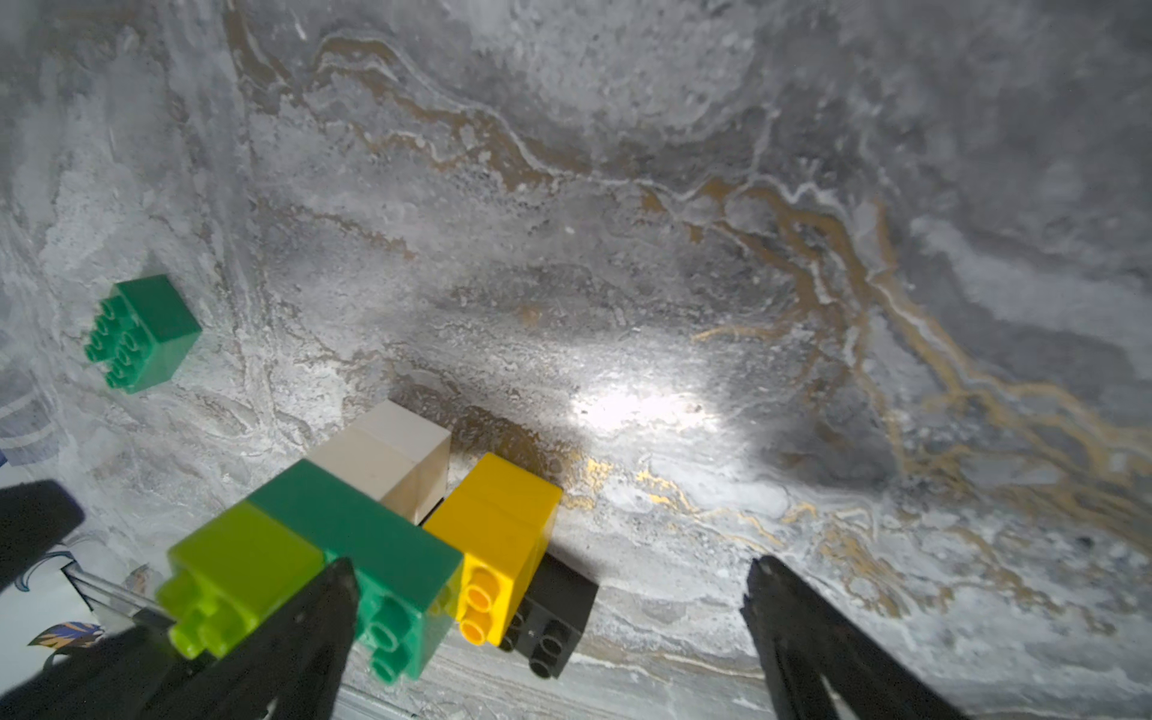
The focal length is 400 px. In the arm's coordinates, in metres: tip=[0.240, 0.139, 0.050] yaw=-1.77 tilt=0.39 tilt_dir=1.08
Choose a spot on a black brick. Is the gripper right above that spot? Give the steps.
Black brick: pixel (554, 611)
Going straight down, the gripper lands at: (610, 468)
Gap right in the picture ≈ -0.013 m
Gap up in the picture ≈ -0.047 m
Picture right, in the arm's axes = (cos(yaw), sin(yaw)) = (cos(-1.77), sin(-1.77)) = (-0.198, -0.980)
Picture up, in the arm's axes = (-sin(yaw), cos(yaw)) = (0.980, -0.198)
Move = gap right * picture right + gap up * picture up = -0.013 * (-0.198, -0.980) + (-0.047) * (0.980, -0.198) = (-0.043, 0.022) m
Target = tip + move = (0.240, 0.139) + (-0.043, 0.022) = (0.197, 0.161) m
Length of the move = sqrt((-0.043)^2 + 0.022^2) = 0.048 m
Lined up (within 0.02 m)? 0.048 >= 0.02, so no
